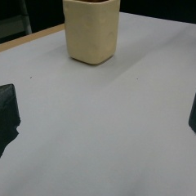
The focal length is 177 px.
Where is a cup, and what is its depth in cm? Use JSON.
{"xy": [91, 29], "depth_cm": 29.3}
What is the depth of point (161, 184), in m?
0.160
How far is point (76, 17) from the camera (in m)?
0.295
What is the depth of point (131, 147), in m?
0.194
